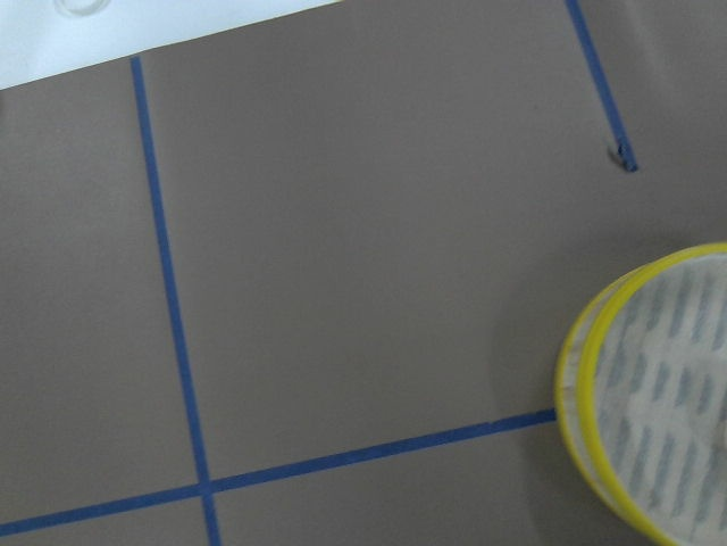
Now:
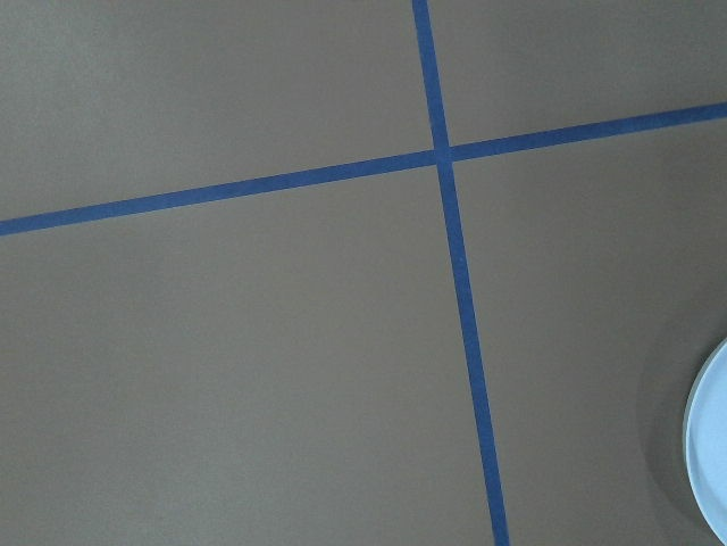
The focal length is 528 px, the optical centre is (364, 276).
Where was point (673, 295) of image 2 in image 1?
out of view
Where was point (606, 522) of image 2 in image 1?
out of view
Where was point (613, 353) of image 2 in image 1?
out of view
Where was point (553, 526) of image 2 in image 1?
out of view
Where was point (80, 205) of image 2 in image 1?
out of view
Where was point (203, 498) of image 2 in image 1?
out of view
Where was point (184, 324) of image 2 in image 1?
out of view
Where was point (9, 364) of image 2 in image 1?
out of view
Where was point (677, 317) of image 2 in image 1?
out of view
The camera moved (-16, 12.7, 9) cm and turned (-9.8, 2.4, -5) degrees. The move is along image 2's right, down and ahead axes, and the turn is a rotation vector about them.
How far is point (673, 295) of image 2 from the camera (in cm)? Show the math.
Same point in image 1: out of view, so can't triangulate
Depth by eye ≈ 33.4 cm
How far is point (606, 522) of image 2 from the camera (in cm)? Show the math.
Same point in image 1: out of view, so can't triangulate
Depth by eye ≈ 34.0 cm
